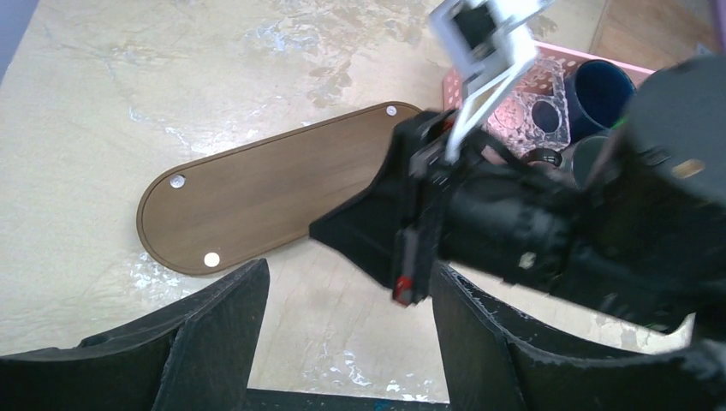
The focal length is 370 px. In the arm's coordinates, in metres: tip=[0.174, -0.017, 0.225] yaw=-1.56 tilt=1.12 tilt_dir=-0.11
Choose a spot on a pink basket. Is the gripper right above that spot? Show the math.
Pink basket: pixel (535, 83)
Where the gripper would land: (299, 290)
Error right in the image ≈ 0.235 m
Error up in the image ≈ 0.223 m
Image right, in the arm's axes = (cos(yaw), sin(yaw)) = (cos(-1.56), sin(-1.56)) = (0.011, -1.000)
Image up, in the arm's axes = (-sin(yaw), cos(yaw)) = (1.000, 0.011)
Move = error right · image right + error up · image up = 0.235 · (0.011, -1.000) + 0.223 · (1.000, 0.011) = (0.226, -0.233) m
Goal = tip + move = (0.174, -0.017) + (0.226, -0.233) = (0.400, -0.250) m
Length of the move = √(0.226² + (-0.233)²) = 0.325 m
Lined up (within 0.02 m)? 0.325 ≥ 0.02, so no
